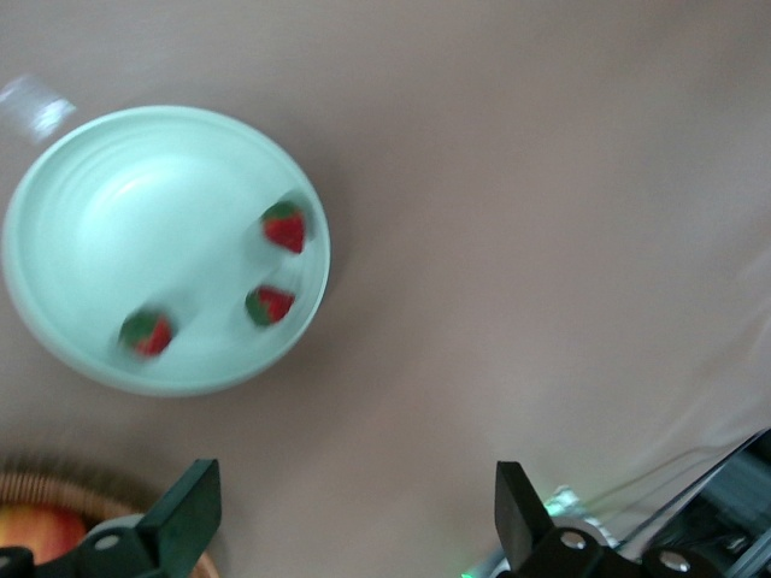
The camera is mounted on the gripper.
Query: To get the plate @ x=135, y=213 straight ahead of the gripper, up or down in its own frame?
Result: Up
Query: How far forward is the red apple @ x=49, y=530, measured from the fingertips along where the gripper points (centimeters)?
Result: 13.4 centimeters
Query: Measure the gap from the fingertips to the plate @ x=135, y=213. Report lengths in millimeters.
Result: 248 millimeters
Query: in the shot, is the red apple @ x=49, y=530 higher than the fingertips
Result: No
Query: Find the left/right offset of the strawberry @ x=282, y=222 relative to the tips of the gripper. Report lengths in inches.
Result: 2.6 inches left
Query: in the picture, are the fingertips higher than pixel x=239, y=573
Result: Yes
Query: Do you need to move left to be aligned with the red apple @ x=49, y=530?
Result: Yes
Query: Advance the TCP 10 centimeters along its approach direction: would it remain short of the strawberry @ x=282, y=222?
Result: Yes
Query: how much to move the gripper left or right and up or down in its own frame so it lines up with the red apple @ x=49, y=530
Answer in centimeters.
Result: 21.5 centimeters left; 10.7 centimeters down
